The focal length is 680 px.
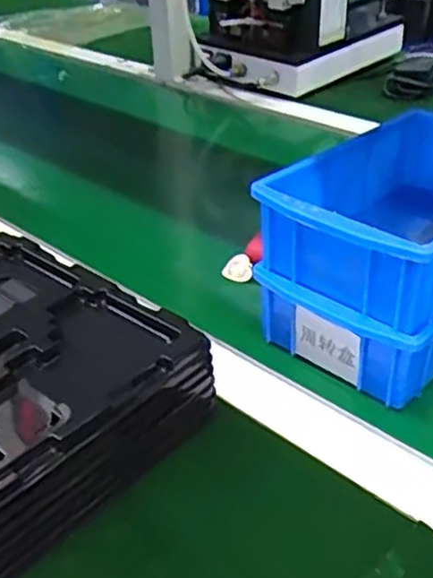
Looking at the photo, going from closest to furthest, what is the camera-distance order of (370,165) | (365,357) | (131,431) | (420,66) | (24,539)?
(24,539)
(131,431)
(365,357)
(370,165)
(420,66)

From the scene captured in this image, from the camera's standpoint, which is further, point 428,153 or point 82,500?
point 428,153

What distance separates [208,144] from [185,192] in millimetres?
155

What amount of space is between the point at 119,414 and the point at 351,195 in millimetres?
258

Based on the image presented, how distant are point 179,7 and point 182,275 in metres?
0.404

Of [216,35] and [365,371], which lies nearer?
[365,371]

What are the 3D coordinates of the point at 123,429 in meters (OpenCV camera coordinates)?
(-0.052, 0.079, 0.378)

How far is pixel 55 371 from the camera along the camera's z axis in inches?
18.12

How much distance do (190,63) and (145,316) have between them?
25.23 inches

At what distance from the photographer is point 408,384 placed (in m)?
0.431

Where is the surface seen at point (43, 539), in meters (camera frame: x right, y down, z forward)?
(-0.093, 0.134, 0.355)

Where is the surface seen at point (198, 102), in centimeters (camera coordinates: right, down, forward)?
(-2.7, -27.2, 102.5)

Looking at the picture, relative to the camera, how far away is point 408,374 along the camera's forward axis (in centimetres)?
42.5

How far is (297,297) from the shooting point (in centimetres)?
46.7

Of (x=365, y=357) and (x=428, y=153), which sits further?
(x=428, y=153)

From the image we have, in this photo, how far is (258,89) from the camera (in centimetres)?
94.3

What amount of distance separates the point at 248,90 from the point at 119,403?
685 millimetres

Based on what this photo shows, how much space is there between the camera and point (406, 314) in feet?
1.315

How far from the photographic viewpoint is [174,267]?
1.159 meters

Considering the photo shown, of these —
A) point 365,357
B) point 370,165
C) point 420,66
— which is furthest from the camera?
point 420,66

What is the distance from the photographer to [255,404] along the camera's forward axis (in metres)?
0.442

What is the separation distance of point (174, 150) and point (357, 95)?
295 millimetres

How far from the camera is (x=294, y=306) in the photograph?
0.469m
